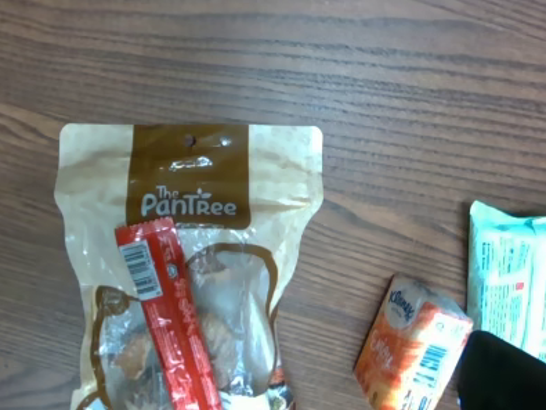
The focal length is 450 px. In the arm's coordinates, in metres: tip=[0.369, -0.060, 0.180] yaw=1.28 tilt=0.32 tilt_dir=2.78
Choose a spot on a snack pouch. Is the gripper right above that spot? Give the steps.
Snack pouch: pixel (539, 258)
Going straight down, the gripper lands at: (206, 219)
Offset right in the image ≈ 0.194 m
Offset up in the image ≈ -0.021 m
Image right, in the arm's axes = (cos(yaw), sin(yaw)) = (cos(1.28), sin(1.28)) = (0.287, 0.958)
Image up, in the arm's axes = (-sin(yaw), cos(yaw)) = (-0.958, 0.287)
Move = offset right × image right + offset up × image up = 0.194 × (0.287, 0.958) + (-0.021) × (-0.958, 0.287) = (0.076, 0.180) m
Goal = tip + move = (0.369, -0.060) + (0.076, 0.180) = (0.445, 0.120) m
Distance to move = √(0.076² + 0.180²) = 0.195 m
Lined up (within 0.02 m)? 0.195 ≥ 0.02, so no
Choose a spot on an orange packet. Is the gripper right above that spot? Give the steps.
Orange packet: pixel (420, 330)
Going straight down, the gripper lands at: (206, 219)
Offset right in the image ≈ 0.116 m
Offset up in the image ≈ -0.055 m
Image right, in the arm's axes = (cos(yaw), sin(yaw)) = (cos(1.28), sin(1.28)) = (0.287, 0.958)
Image up, in the arm's axes = (-sin(yaw), cos(yaw)) = (-0.958, 0.287)
Move = offset right × image right + offset up × image up = 0.116 × (0.287, 0.958) + (-0.055) × (-0.958, 0.287) = (0.086, 0.095) m
Goal = tip + move = (0.369, -0.060) + (0.086, 0.095) = (0.455, 0.035) m
Distance to move = √(0.086² + 0.095²) = 0.128 m
Lined up (within 0.02 m)? 0.128 ≥ 0.02, so no
